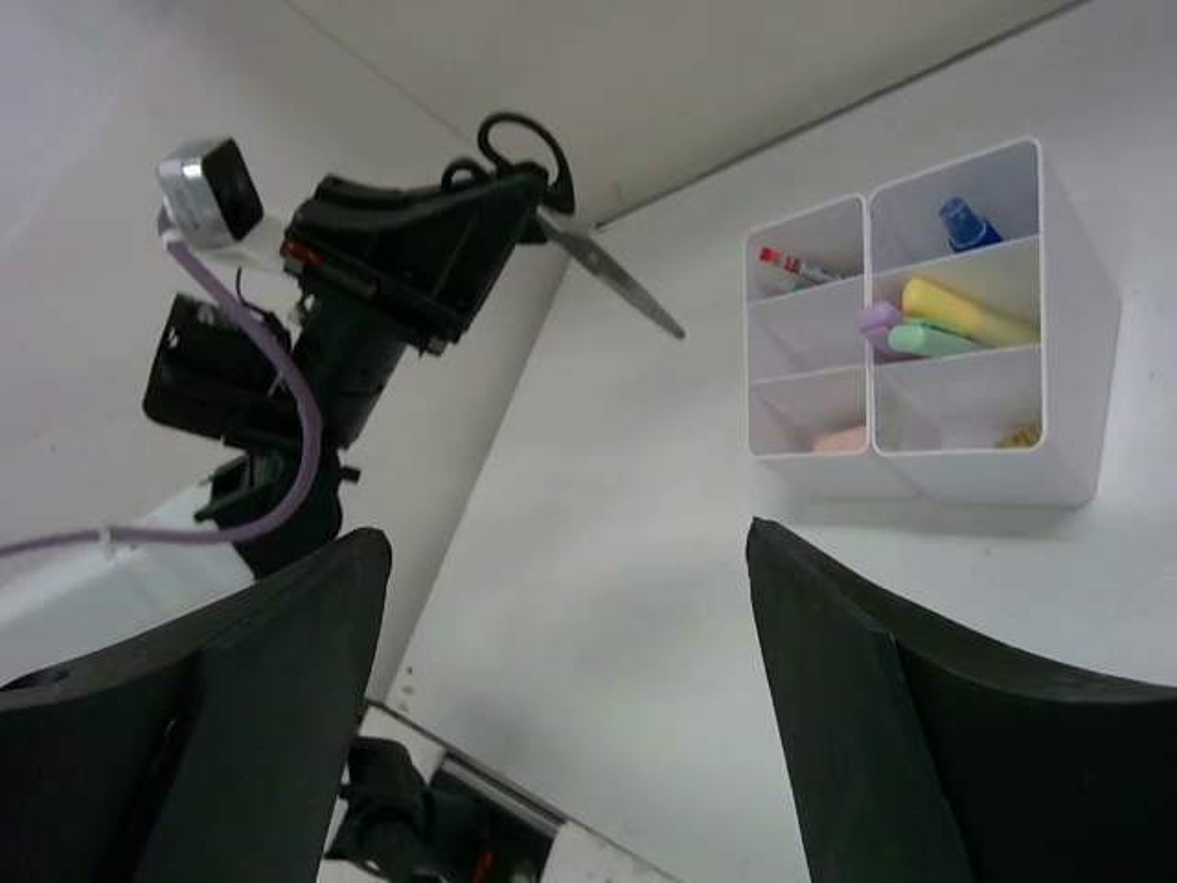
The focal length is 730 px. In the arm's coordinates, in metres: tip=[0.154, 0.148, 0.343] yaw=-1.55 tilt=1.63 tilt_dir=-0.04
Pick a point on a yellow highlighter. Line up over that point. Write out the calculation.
Yellow highlighter: pixel (929, 302)
Spot straight below the gripper: (1133, 856)
Gap right in the image ≈ 0.053 m (measured in the arm's xy plane; from this camera angle, the point appears left of the landing spot)
Gap up in the image ≈ 0.247 m
Image right, in the arm's axes = (cos(yaw), sin(yaw)) = (cos(-1.55), sin(-1.55)) = (0.021, -1.000)
Image up, in the arm's axes = (-sin(yaw), cos(yaw)) = (1.000, 0.021)
Move = gap right · image right + gap up · image up = 0.053 · (0.021, -1.000) + 0.247 · (1.000, 0.021) = (0.248, -0.048) m
Goal = tip + move = (0.154, 0.148) + (0.248, -0.048) = (0.402, 0.100) m
Distance to move = √(0.248² + (-0.048)²) = 0.253 m
Already lined up (within 0.02 m)? 0.253 ≥ 0.02, so no
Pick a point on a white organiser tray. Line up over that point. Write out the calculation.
White organiser tray: pixel (938, 414)
Spot straight below the gripper: (1133, 856)
Gap right in the image ≈ 0.018 m (measured in the arm's xy plane; from this camera angle, the point appears left of the landing spot)
Gap up in the image ≈ 0.232 m
Image right, in the arm's axes = (cos(yaw), sin(yaw)) = (cos(-1.55), sin(-1.55)) = (0.021, -1.000)
Image up, in the arm's axes = (-sin(yaw), cos(yaw)) = (1.000, 0.021)
Move = gap right · image right + gap up · image up = 0.018 · (0.021, -1.000) + 0.232 · (1.000, 0.021) = (0.232, -0.013) m
Goal = tip + move = (0.154, 0.148) + (0.232, -0.013) = (0.386, 0.135) m
Distance to move = √(0.232² + (-0.013)²) = 0.232 m
Already lined up (within 0.02 m)? 0.232 ≥ 0.02, so no
